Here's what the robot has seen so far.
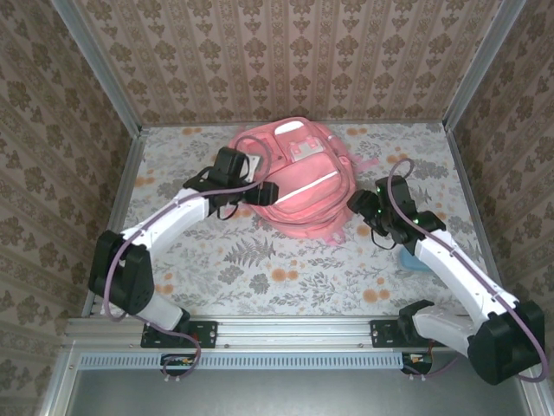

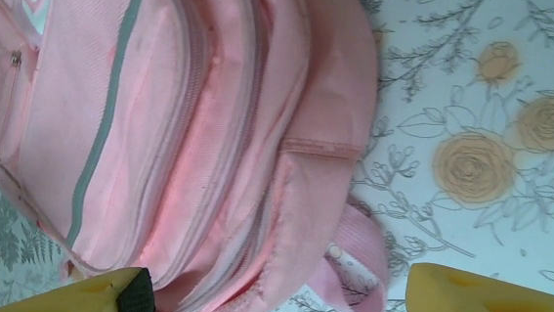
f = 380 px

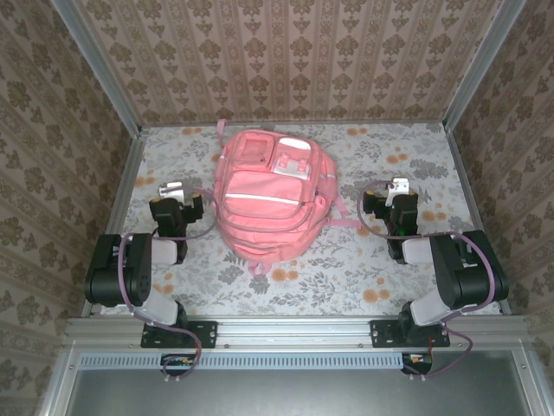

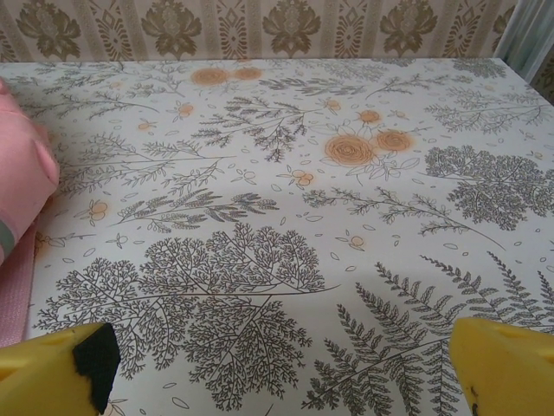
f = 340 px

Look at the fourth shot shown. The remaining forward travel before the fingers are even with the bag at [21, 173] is 11.1 cm.
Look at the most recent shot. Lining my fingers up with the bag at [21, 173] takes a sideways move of 14.6 cm to the left.
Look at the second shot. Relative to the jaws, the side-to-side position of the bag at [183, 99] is 4.8 cm to the left.
